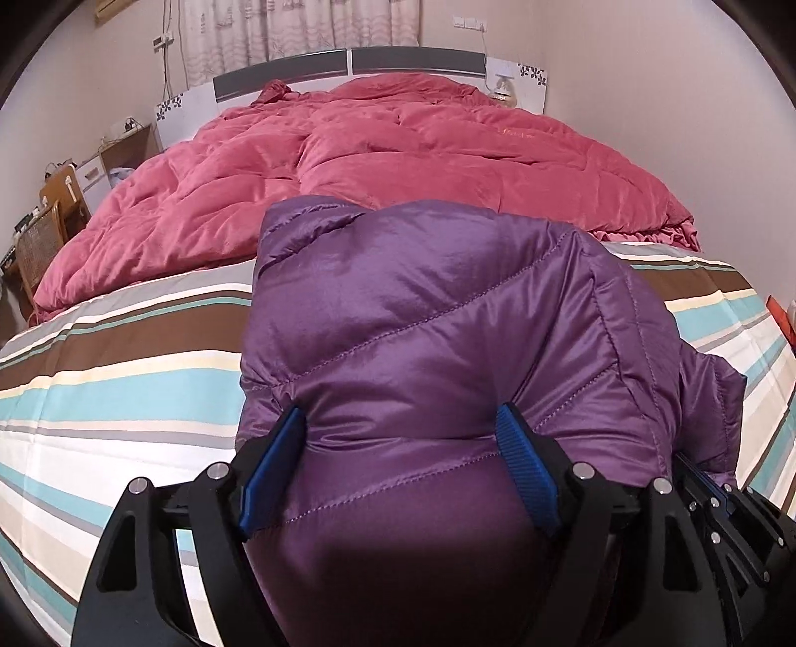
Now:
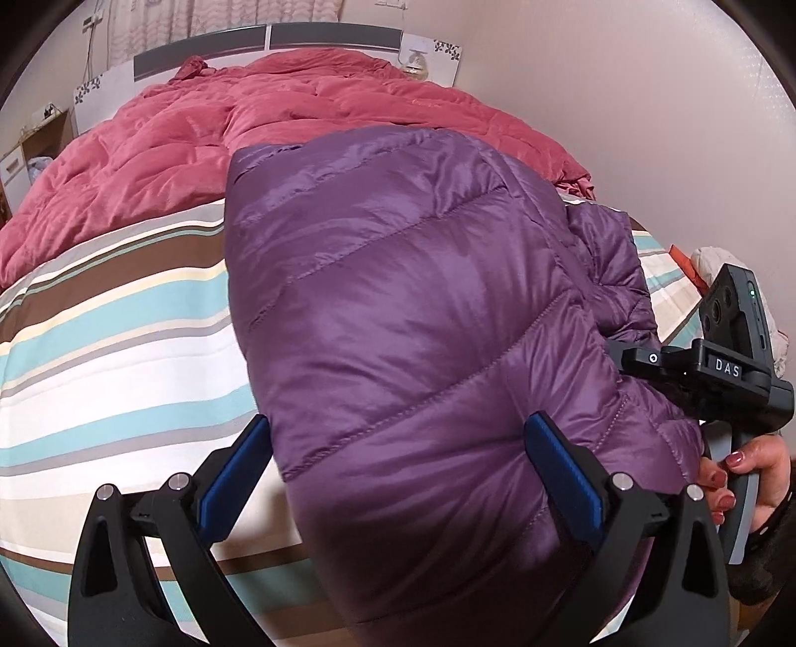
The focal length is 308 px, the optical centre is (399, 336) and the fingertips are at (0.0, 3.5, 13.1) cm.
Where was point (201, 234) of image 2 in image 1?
[238, 302]
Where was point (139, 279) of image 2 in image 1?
[167, 355]
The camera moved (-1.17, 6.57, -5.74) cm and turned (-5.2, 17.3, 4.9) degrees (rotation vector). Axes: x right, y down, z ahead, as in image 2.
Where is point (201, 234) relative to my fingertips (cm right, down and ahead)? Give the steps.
In image 1: (238, 302)
Lens distortion: too large to triangulate
Estimated depth ≈ 23.8 cm
Right of the camera ≈ -19.0 cm
Down from the camera ≈ -9.8 cm
From the fingertips = (right, down, depth) − fingertips = (-19.0, -9.8, 23.8) − (0.0, 3.5, 13.1) = (-19.0, -13.3, 10.7) cm
Between the fingers? no
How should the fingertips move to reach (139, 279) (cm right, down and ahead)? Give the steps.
In image 1: (167, 355)
Lens distortion: too large to triangulate
Estimated depth ≈ 18.3 cm
Right of the camera ≈ -21.6 cm
Down from the camera ≈ -4.7 cm
From the fingertips = (right, down, depth) − fingertips = (-21.6, -4.7, 18.3) − (0.0, 3.5, 13.1) = (-21.6, -8.2, 5.2) cm
Between the fingers? no
